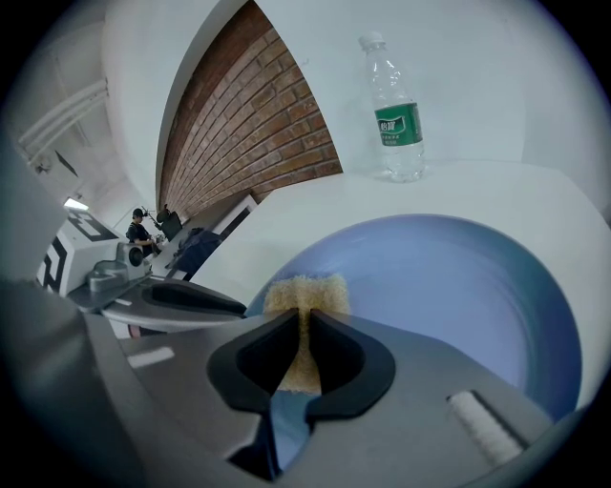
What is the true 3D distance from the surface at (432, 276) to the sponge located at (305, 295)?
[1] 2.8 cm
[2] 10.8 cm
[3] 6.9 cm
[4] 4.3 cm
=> 2
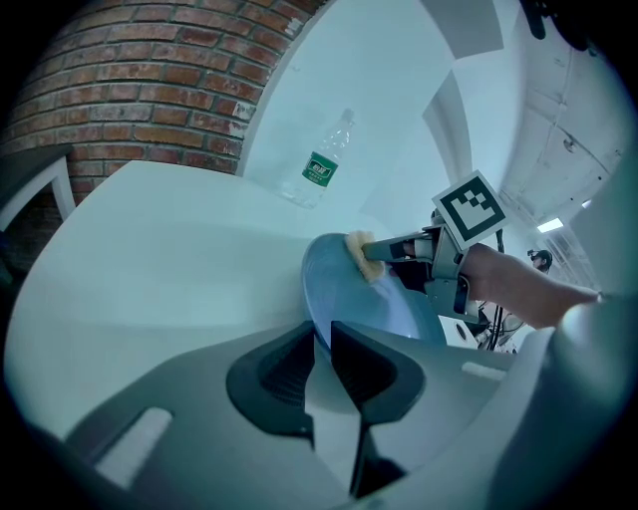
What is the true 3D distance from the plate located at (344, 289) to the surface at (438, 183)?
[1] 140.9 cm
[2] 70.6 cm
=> 1
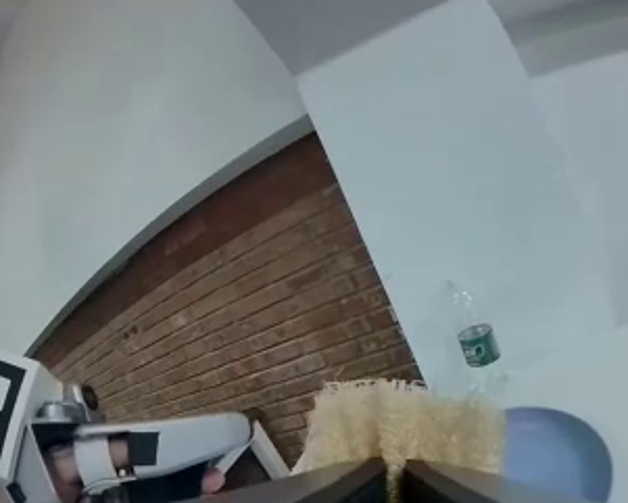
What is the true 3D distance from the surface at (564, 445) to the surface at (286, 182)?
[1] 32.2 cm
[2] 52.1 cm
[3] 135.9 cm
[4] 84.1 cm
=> 4
